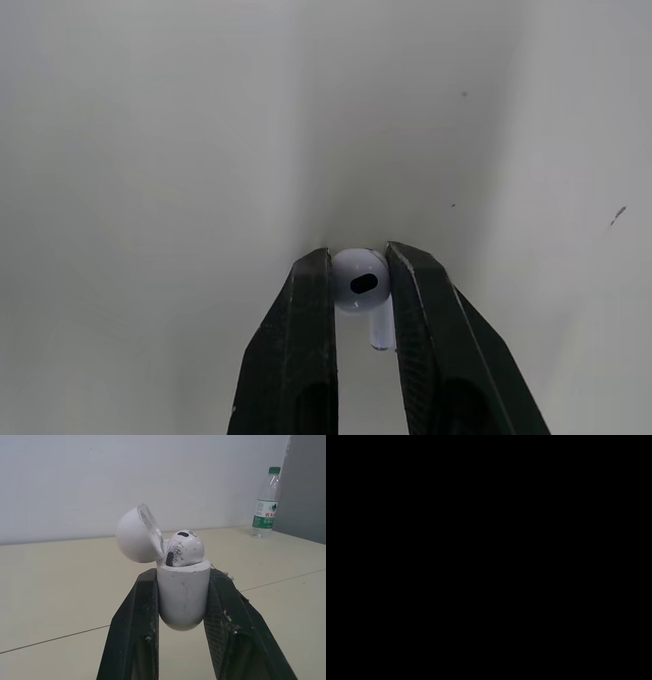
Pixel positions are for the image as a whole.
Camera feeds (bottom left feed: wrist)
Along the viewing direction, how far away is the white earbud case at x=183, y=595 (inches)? 2.9 inches
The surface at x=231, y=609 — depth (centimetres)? 6.4 centimetres
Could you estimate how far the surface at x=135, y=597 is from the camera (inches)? 2.7 inches
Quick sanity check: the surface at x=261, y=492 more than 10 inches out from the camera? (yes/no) yes
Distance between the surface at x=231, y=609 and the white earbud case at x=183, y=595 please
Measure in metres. 0.017 metres
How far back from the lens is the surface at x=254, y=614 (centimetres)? 6.4 centimetres
